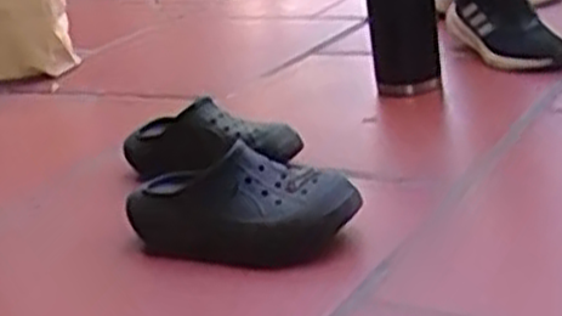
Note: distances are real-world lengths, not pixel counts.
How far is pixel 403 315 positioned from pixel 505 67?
788 mm

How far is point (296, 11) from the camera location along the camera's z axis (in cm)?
245.2

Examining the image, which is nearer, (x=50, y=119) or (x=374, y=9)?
(x=374, y=9)

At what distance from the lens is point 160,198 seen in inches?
38.01

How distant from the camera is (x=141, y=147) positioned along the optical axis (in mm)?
1168

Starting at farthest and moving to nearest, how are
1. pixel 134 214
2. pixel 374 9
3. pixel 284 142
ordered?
1. pixel 374 9
2. pixel 284 142
3. pixel 134 214

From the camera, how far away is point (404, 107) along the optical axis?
1.332 m

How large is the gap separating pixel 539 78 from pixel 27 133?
858mm

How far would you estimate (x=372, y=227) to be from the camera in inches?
43.03

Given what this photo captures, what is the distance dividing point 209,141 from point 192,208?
148 millimetres

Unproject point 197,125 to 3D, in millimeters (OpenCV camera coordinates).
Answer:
(-99, -38, 1103)

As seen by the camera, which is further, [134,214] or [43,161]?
[43,161]

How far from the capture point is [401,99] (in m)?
1.321

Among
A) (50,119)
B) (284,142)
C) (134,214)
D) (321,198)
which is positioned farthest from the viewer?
(50,119)

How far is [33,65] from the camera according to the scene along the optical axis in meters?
1.803

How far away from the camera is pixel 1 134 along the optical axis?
159.9 cm

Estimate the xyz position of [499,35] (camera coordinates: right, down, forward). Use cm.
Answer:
(33.1, -18.5, 137.0)

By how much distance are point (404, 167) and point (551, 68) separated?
28.8 cm

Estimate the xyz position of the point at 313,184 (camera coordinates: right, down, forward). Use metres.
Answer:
(0.032, 0.025, 0.892)

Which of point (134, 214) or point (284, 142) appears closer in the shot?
point (134, 214)

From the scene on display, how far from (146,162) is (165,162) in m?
0.048

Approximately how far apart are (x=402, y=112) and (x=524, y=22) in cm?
22.4

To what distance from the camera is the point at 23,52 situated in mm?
1807
